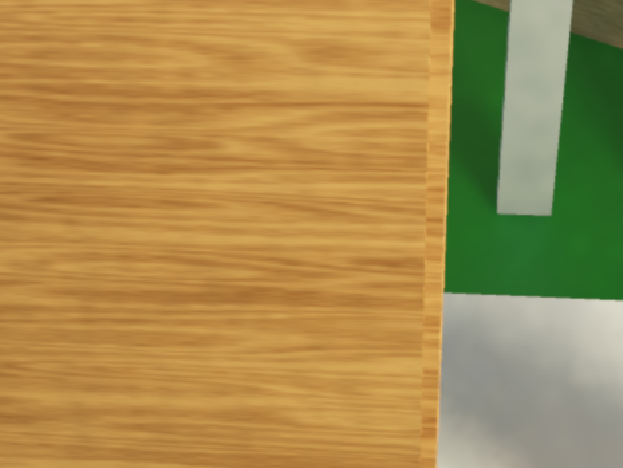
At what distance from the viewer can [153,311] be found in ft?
1.776

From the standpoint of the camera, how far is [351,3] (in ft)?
1.441

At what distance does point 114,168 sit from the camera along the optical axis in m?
0.496

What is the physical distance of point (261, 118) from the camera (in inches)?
18.64

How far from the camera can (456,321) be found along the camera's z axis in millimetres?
1213

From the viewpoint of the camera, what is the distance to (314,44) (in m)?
0.451
